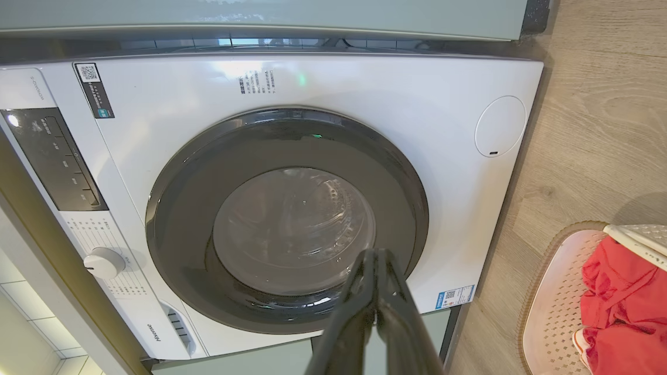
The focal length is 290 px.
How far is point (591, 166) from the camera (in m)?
0.48
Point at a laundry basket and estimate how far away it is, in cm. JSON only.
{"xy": [547, 330], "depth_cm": 47.3}
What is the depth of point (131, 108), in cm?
39.9
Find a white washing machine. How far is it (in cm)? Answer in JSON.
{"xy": [230, 166], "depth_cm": 45.1}
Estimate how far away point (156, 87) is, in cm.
39.5
